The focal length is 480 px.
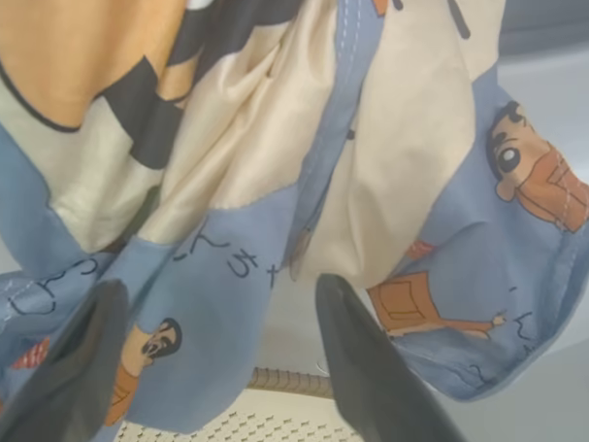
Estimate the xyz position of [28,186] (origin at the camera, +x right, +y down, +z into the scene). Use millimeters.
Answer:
(-57, -7, 97)

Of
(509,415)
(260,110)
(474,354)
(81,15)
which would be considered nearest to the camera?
(81,15)

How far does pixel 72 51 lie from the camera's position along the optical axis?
84 millimetres

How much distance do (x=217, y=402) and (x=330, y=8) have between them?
0.12m

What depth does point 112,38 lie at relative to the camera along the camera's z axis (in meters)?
0.09

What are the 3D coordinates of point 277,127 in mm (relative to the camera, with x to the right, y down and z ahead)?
(-4, -22, 115)

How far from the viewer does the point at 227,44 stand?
108 mm

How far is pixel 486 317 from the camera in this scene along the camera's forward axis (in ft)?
0.50

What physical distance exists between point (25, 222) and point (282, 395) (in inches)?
9.06

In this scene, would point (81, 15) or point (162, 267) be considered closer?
point (81, 15)

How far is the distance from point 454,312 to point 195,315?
0.251ft

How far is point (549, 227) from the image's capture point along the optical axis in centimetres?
15.1

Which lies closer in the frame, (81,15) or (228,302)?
(81,15)

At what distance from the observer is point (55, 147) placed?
9.3 cm

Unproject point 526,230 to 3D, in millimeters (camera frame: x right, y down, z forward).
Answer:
(67, 3, 150)

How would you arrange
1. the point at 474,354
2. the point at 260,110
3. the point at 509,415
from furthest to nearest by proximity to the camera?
the point at 509,415, the point at 474,354, the point at 260,110

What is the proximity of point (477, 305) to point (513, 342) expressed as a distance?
0.83 inches

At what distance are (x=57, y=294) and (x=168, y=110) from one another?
0.197ft

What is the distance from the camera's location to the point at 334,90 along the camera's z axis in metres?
0.12

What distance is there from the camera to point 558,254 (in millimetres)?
153

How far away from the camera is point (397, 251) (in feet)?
0.46

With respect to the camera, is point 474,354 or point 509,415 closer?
point 474,354

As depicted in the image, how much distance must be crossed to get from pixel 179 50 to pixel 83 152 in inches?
1.21
